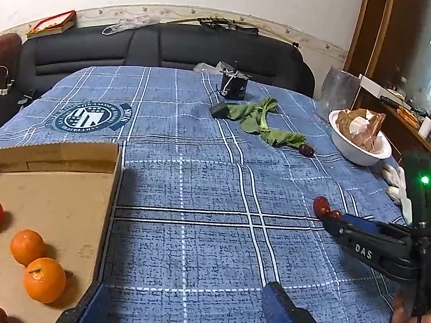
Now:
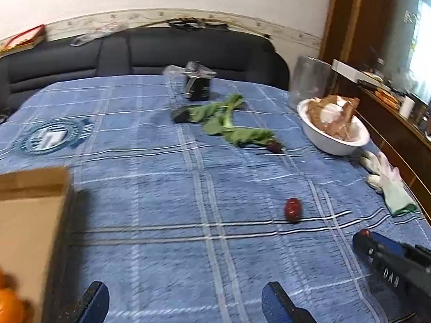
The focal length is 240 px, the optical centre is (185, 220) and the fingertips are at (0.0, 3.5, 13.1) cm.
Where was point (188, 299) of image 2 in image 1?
[233, 280]
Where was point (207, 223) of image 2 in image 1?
[250, 212]
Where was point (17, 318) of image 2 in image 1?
[57, 288]
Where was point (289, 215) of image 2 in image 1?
[321, 213]
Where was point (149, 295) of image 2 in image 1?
[196, 274]
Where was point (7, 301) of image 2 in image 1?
[49, 269]
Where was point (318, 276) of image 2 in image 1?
[345, 270]
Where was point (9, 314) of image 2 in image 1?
[49, 283]
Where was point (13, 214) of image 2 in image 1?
[52, 185]
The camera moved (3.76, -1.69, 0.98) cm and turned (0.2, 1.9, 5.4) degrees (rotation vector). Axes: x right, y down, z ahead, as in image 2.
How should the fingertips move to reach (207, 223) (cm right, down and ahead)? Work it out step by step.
In image 1: (250, 212)
Lens distortion: small
With the camera's turn undone = (250, 212) rotated by (-0.2, -1.9, -5.4) degrees = (241, 207)
Shift in x = 241 - 207 = 34 px
Pixels from centre = 241 - 185 = 56 px
Depth = (focal length × move right - pixels from centre × move ahead) / shift = (240 × 3.76 - 56 × 0.98) / 34 = (902.4 - 54.88) / 34 = 847.52 / 34 = 24.9 cm
Right of the camera = (x - centre x) × depth / focal length = (207 - 185) × 24.9 / 240 = 2.3 cm
Down from the camera = (y - centre y) × depth / focal length = (223 - 220) × 24.9 / 240 = 0.3 cm
From the fingertips = (right, down, depth) - fingertips = (2.3, 0.3, 24.9) - (0.0, 3.5, 13.1) = (2.3, -3.2, 11.8) cm
Between the fingers? no
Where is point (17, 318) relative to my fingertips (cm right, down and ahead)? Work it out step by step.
In image 1: (57, 288)
Lens distortion: too large to triangulate
Depth by eye ≈ 14.2 cm
Right of the camera ≈ -13.2 cm
Down from the camera ≈ 7.7 cm
From the fingertips = (right, down, depth) - fingertips = (-13.2, 7.7, 14.2) - (0.0, 3.5, 13.1) = (-13.2, 4.2, 1.1) cm
Between the fingers? no
